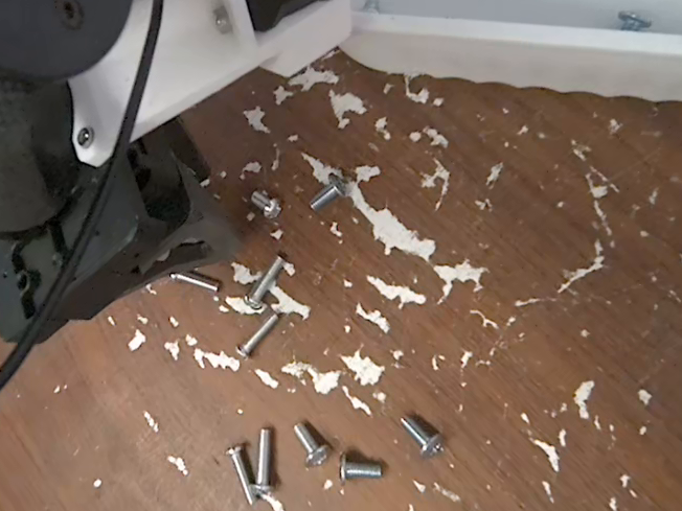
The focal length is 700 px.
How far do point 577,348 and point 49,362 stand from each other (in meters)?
0.23

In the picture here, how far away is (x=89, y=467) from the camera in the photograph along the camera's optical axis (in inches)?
11.91

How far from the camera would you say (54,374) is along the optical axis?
0.31 meters

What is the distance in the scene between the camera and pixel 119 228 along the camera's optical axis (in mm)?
191

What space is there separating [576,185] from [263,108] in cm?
13.2

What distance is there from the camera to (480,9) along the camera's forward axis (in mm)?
299

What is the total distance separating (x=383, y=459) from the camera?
0.28 metres

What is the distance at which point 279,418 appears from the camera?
0.949 ft

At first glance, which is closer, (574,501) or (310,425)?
(574,501)

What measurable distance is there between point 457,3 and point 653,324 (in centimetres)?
13.9

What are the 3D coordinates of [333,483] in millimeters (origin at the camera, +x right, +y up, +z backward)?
(-5, -83, -281)

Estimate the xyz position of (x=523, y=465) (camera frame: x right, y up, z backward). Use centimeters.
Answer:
(6.3, -7.0, -26.9)

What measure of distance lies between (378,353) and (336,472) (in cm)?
4.7

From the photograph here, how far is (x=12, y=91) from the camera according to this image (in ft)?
0.37

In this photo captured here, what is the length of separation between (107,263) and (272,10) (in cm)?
8.1

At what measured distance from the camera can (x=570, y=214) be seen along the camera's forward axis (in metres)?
0.28

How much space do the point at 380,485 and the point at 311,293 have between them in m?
0.07

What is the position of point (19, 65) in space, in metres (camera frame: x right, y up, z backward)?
(-0.051, 0.028, -0.104)

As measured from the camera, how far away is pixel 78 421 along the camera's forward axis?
1.008 ft
